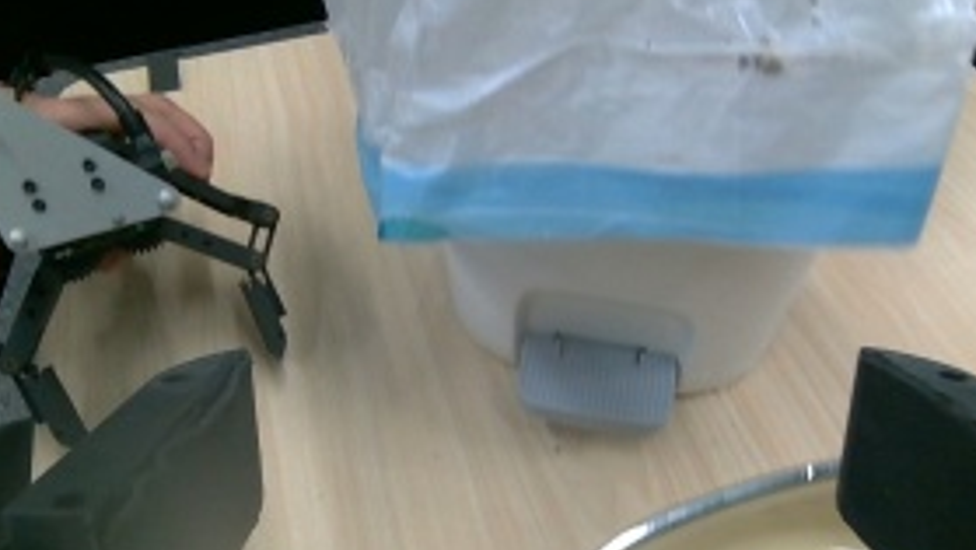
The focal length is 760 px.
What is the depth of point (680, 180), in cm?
19.6
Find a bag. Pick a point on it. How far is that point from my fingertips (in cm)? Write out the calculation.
Where the fingertips would meet: at (541, 386), depth ≈ 11.2 cm
Bag: at (666, 82), depth ≈ 18.7 cm
Forward = object depth − fingertip depth = 18.7 − 11.2 = 7.5 cm
Right of the fingertips ≈ 3.7 cm
Down from the fingertips ≈ -7.0 cm
Distance = √(forward² + right² + down²) = √(7.5² + 3.7² + (-7.0)²) = 10.9 cm
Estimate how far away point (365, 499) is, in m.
0.332
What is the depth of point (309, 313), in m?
0.394
